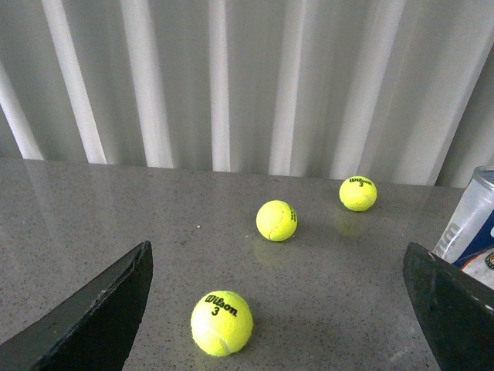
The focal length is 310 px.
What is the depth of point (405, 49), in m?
0.57
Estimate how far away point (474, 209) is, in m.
0.32
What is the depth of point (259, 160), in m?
0.72
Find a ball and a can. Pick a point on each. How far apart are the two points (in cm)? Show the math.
Ball: pixel (221, 323), depth ≈ 31.4 cm
Can: pixel (472, 228), depth ≈ 32.0 cm
Offset across the image ≈ 27.9 cm
Depth offset = 32.0 - 31.4 = 0.6 cm
Straight-line distance = √(offset across the image² + depth offset²) = √(27.9² + 0.6²) = 27.9 cm
